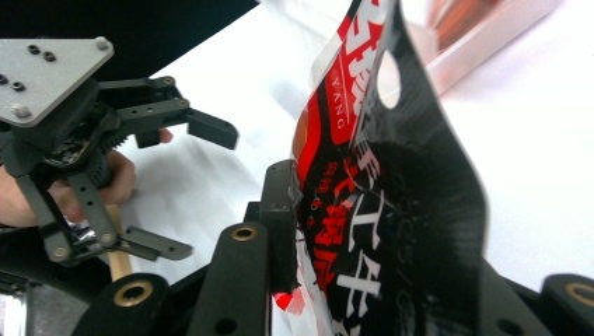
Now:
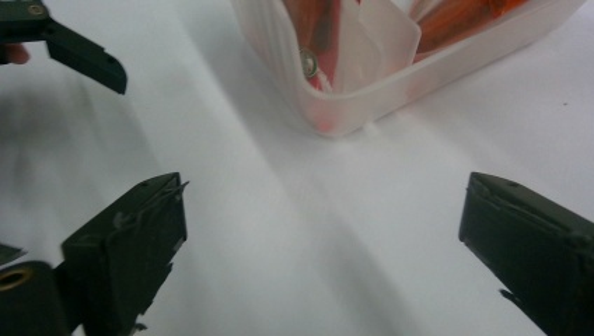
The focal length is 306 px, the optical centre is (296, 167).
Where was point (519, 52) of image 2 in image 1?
[539, 23]
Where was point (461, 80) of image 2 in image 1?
[490, 61]
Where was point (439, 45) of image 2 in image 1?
[458, 38]
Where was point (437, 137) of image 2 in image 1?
[479, 111]
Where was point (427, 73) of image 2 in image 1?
[453, 61]
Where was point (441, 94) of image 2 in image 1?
[474, 76]
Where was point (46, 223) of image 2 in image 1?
[192, 240]
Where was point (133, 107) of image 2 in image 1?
[233, 149]
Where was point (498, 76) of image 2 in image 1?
[523, 48]
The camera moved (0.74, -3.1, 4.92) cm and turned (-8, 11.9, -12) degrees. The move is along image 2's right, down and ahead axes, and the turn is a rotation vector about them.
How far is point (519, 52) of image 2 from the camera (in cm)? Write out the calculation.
Match in image 1: (539, 23)
Lens distortion: small
Without the rotation = (539, 23) rotated by (8, -11.9, 12) degrees = (486, 37)
Shift in x = 486 - 519 = -33 px
Pixels from centre = 486 - 296 = 190 px
Depth = (focal length * move right - pixels from centre * move ahead) / shift = (306 * 0.74 - 190 * 4.92) / (-33) = (226.44 - 934.8) / (-33) = -708.36 / (-33) = 21.5 cm
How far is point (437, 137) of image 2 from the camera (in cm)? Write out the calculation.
Match in image 1: (479, 111)
Lens distortion: small
Without the rotation = (479, 111) rotated by (8, -11.9, 12) degrees = (416, 104)
Shift in y = 104 - 137 = -33 px
Pixels from centre = 104 - 167 = -63 px
Depth = (focal length * move down - pixels from centre * move ahead) / shift = (306 * (-3.1) - (-63) * 4.92) / (-33) = (-948.6 - (-309.96)) / (-33) = -638.64 / (-33) = 19.4 cm
